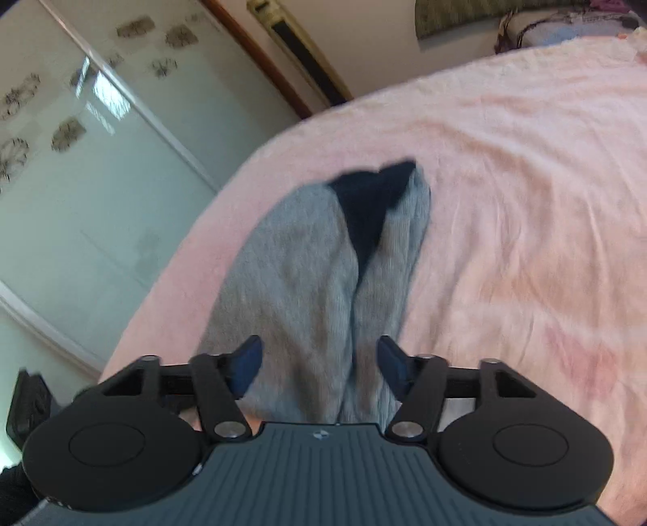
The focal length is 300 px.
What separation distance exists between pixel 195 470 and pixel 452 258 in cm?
21.5

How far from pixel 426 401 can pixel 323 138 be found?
595 millimetres

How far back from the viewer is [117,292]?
757 mm

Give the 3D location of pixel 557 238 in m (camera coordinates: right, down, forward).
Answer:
(0.166, -0.023, 0.160)

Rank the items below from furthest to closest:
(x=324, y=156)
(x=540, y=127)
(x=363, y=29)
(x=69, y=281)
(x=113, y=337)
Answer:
(x=363, y=29)
(x=113, y=337)
(x=69, y=281)
(x=324, y=156)
(x=540, y=127)

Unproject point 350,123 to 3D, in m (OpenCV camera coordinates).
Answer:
(0.063, -0.293, 0.544)

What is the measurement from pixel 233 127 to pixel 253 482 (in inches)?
53.39

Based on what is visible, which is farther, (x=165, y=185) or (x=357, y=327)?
(x=165, y=185)

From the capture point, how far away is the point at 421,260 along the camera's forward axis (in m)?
0.230

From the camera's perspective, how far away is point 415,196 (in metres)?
0.248

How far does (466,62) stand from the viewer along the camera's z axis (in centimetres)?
96.3

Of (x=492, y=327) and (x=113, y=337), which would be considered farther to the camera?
(x=113, y=337)

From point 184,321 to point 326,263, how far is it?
0.289 m

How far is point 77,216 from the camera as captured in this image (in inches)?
26.14

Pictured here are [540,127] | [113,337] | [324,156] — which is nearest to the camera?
[540,127]

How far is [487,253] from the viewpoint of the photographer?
7.64 inches

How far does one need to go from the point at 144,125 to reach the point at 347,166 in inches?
33.13

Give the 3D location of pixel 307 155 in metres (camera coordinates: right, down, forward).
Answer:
(-0.022, -0.223, 0.553)

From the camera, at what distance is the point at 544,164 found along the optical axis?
20.1 centimetres

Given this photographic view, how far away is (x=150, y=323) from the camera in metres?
0.503

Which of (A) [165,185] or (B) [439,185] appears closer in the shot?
(B) [439,185]

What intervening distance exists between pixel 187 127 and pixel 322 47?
745 mm

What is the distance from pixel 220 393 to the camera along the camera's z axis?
0.069m
